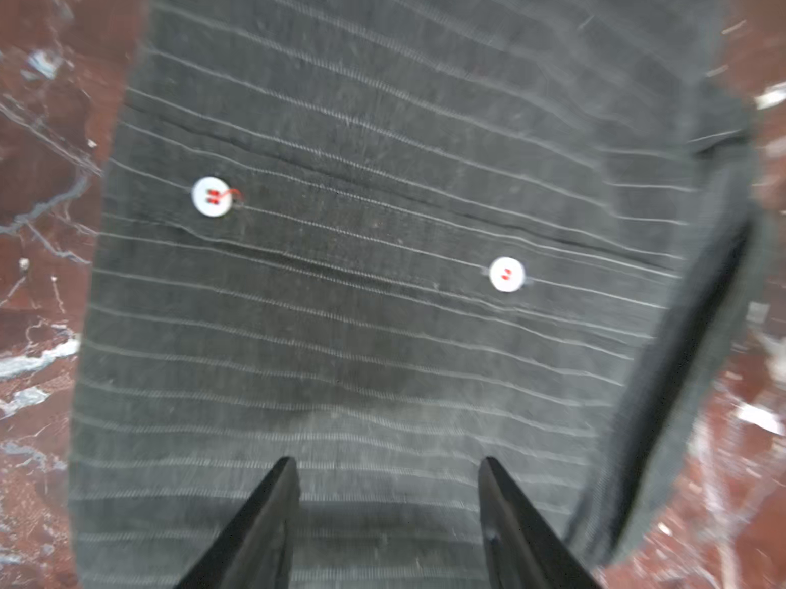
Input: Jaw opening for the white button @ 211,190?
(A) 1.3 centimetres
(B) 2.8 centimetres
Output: A
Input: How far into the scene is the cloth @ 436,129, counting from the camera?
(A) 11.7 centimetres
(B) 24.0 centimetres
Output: A
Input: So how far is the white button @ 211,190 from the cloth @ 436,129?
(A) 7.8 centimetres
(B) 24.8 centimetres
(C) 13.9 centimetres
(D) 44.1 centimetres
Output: A
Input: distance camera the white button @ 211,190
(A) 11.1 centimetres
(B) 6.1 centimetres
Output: A
